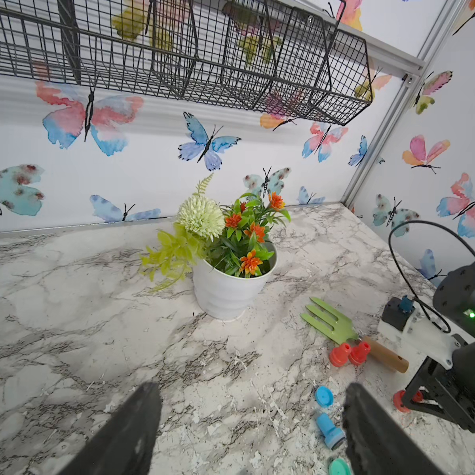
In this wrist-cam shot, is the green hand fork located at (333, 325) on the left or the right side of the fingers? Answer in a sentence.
The side of the gripper that the green hand fork located at (333, 325) is on is the right.

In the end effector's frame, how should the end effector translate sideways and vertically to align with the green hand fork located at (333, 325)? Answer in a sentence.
The sideways and vertical offset from the gripper's axis to the green hand fork located at (333, 325) is 6.2 in to the right and 10.3 in down.

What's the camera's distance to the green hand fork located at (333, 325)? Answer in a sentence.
The distance from the camera to the green hand fork located at (333, 325) is 19.3 in.

